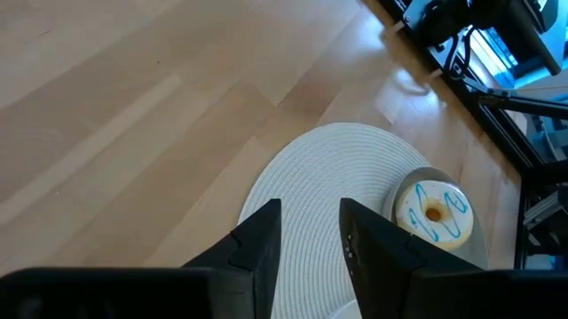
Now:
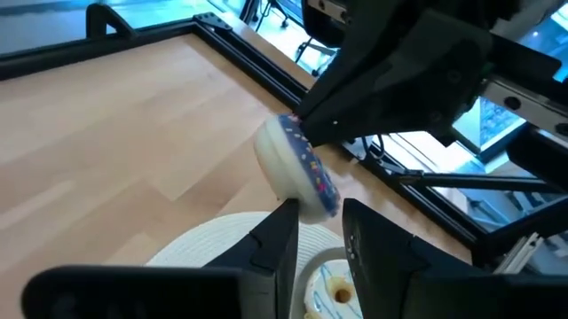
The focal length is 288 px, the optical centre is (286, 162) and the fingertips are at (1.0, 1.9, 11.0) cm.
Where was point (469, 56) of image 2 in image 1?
out of view
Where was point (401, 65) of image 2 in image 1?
out of view
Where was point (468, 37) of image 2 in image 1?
out of view
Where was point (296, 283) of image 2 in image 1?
[393, 198]
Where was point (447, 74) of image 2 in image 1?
out of view
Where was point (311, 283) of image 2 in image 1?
[406, 201]
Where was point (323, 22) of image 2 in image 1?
out of view
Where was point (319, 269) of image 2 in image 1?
[415, 188]
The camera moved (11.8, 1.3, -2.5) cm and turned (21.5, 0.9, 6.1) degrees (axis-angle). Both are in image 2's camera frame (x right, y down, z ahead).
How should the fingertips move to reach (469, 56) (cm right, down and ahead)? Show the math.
Match in image 1: out of view, so can't triangulate
Depth: about 11.8 cm
Right of the camera = (x - centre x) * depth / focal length = (469 - 286) * 11.8 / 288 = 7.5 cm
Down from the camera = (y - centre y) * depth / focal length = (56 - 162) * 11.8 / 288 = -4.3 cm
From the fingertips = (right, down, depth) - fingertips = (7.5, -4.3, 11.8) - (1.0, 1.9, 11.0) = (6.5, -6.2, 0.8) cm
Between the fingers? no
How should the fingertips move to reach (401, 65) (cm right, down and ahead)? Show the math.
Match in image 1: out of view, so can't triangulate
Depth: about 12.8 cm
Right of the camera = (x - centre x) * depth / focal length = (401 - 286) * 12.8 / 288 = 5.1 cm
Down from the camera = (y - centre y) * depth / focal length = (65 - 162) * 12.8 / 288 = -4.3 cm
From the fingertips = (right, down, depth) - fingertips = (5.1, -4.3, 12.8) - (1.0, 1.9, 11.0) = (4.1, -6.2, 1.8) cm
Between the fingers? no
